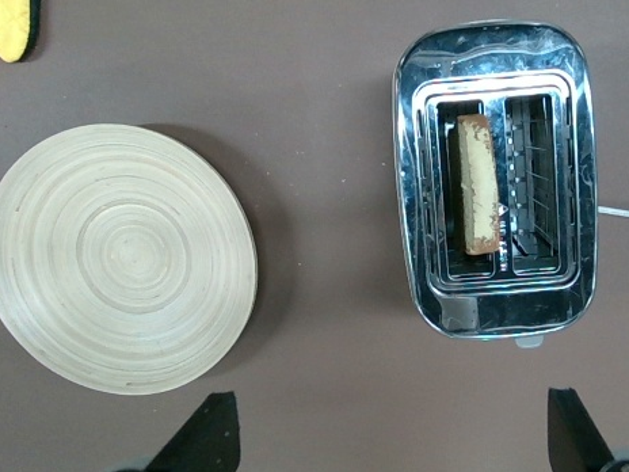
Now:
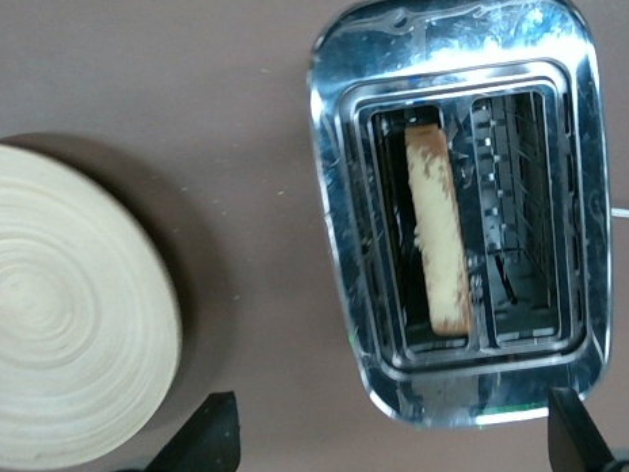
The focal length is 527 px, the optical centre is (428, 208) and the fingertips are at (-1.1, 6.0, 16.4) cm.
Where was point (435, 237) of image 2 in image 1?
[480, 177]
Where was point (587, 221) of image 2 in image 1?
[580, 185]
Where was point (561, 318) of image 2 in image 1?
[561, 257]
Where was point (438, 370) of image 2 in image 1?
[470, 292]
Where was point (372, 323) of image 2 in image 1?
[425, 252]
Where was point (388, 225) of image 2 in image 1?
[441, 183]
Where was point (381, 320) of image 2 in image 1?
[431, 253]
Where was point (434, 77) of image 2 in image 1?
[480, 81]
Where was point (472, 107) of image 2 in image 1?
[504, 104]
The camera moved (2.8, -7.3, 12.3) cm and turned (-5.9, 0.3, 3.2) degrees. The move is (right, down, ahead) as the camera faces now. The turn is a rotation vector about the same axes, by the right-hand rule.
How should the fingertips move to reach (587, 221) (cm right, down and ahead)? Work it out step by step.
Match in image 1: (580, 185)
Lens distortion: small
With the camera's turn undone = (580, 185) rotated by (5.9, -0.3, -3.2) degrees = (576, 122)
Shift in y = 122 − 221 = -99 px
Pixels from centre = 122 − 208 = -86 px
Depth = (focal length × move down − pixels from centre × move ahead) / shift = (527 × (-7.3) − (-86) × 12.3) / (-99) = (-3847.1 − (-1057.8)) / (-99) = -2789.3 / (-99) = 28.2 cm
Right of the camera = (x − centre x) × depth / focal length = (587 − 428) × 28.2 / 527 = 8.5 cm
Down from the camera = (y − centre y) × depth / focal length = (221 − 208) × 28.2 / 527 = 0.7 cm
From the fingertips = (right, down, depth) − fingertips = (8.5, 0.7, 28.2) − (-1.1, 6.0, 16.4) = (9.6, -5.3, 11.8) cm
Between the fingers? no
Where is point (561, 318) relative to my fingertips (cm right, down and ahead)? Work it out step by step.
Match in image 1: (561, 257)
Lens distortion: small
With the camera's turn undone = (561, 257) rotated by (5.9, -0.3, -3.2) degrees = (559, 195)
Shift in y = 195 − 318 = -123 px
Pixels from centre = 195 − 208 = -13 px
Depth = (focal length × move down − pixels from centre × move ahead) / shift = (527 × (-7.3) − (-13) × 12.3) / (-123) = (-3847.1 − (-159.9)) / (-123) = -3687.2 / (-123) = 30.0 cm
Right of the camera = (x − centre x) × depth / focal length = (561 − 428) × 30.0 / 527 = 7.6 cm
Down from the camera = (y − centre y) × depth / focal length = (318 − 208) × 30.0 / 527 = 6.3 cm
From the fingertips = (right, down, depth) − fingertips = (7.6, 6.3, 30.0) − (-1.1, 6.0, 16.4) = (8.7, 0.3, 13.6) cm
Between the fingers? no
